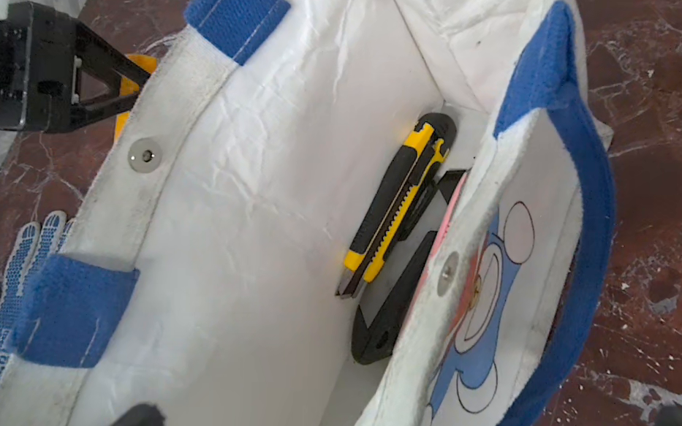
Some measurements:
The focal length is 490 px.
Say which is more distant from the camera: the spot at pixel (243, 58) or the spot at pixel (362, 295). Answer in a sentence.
The spot at pixel (362, 295) is more distant.
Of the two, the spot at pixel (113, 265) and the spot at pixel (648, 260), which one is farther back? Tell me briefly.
Looks like the spot at pixel (648, 260).
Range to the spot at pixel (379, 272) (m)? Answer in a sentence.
That's 0.383 m.
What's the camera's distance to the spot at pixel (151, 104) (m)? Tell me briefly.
Maybe 0.231 m.
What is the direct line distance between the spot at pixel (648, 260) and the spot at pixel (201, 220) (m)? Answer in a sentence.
It's about 0.286 m.
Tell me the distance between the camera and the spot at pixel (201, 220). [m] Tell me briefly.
Somewhere near 0.262 m.
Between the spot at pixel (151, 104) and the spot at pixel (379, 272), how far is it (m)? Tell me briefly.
About 0.210 m.
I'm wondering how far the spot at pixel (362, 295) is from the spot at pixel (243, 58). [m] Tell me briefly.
Close to 0.199 m.
